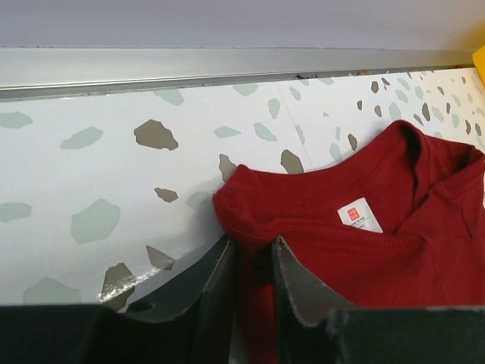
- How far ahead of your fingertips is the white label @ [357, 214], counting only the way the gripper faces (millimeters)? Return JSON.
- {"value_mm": 39}
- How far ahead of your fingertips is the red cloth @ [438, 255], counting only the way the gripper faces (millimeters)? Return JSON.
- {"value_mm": 31}
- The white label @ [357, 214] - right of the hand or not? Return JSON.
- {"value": true}
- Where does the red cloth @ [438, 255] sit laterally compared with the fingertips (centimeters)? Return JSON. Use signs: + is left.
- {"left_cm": -12.3}
